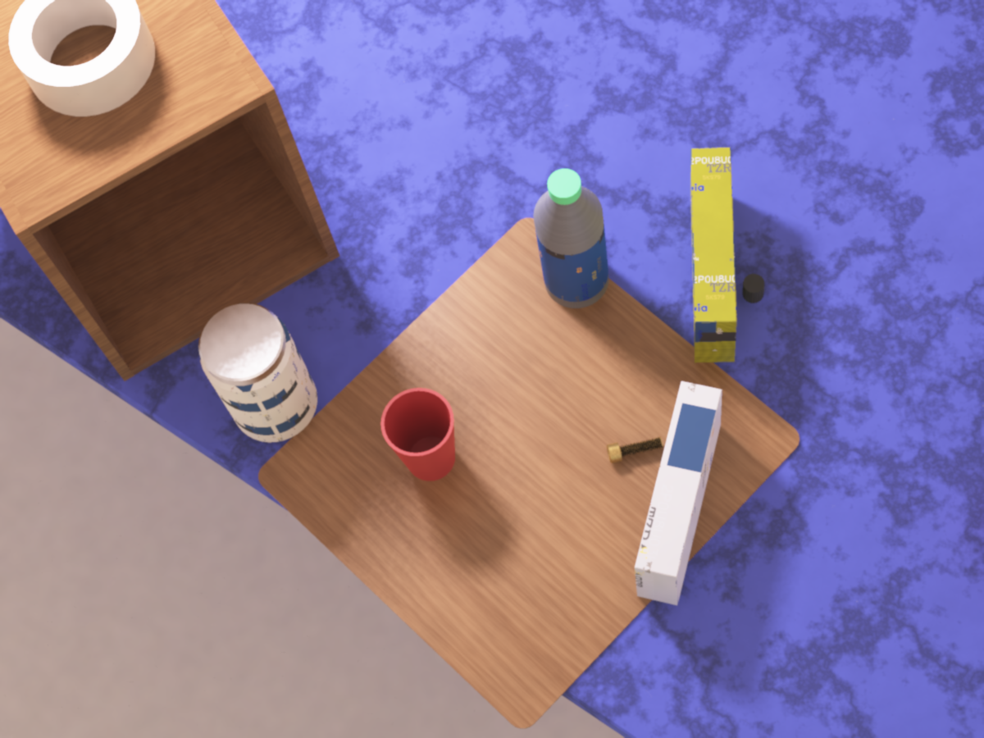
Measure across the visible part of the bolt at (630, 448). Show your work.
Real span ≈ 5.2 cm
Edge pixels: (608, 454), (661, 441)
Apparent span = √((661 − 608)² + (454 − 441)²) = 55 px
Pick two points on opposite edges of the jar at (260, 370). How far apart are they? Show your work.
Real span ≈ 8.4 cm
Edge pixels: (218, 395), (297, 349)
Apparent span = √((297 − 218)² + (395 − 349)²) = 91 px
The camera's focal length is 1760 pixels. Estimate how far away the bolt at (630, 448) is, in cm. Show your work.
Depth = focal length × real span / apparent span = 1760 × 5.2 / 55 = 166.4 cm
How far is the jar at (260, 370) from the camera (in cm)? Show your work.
Depth = focal length × real span / apparent span = 1760 × 8.4 / 91 = 162.5 cm
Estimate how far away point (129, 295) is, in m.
1.803
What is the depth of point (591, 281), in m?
1.711
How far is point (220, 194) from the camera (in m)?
1.841
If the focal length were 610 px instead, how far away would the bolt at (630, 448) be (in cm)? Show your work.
Depth = focal length × real span / apparent span = 610 × 5.2 / 55 = 57.7 cm
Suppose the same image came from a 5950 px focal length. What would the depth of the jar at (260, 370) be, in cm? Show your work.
Depth = focal length × real span / apparent span = 5950 × 8.4 / 91 = 549.2 cm
